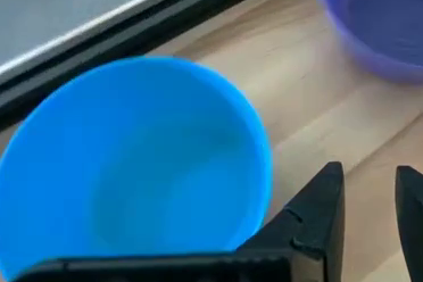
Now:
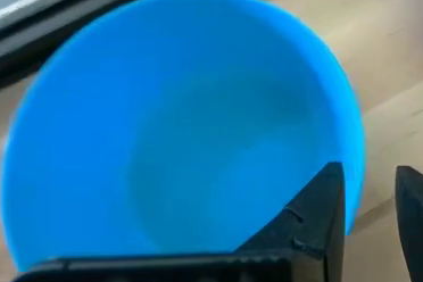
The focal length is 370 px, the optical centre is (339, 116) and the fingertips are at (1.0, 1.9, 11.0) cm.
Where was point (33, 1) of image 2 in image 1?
[8, 69]
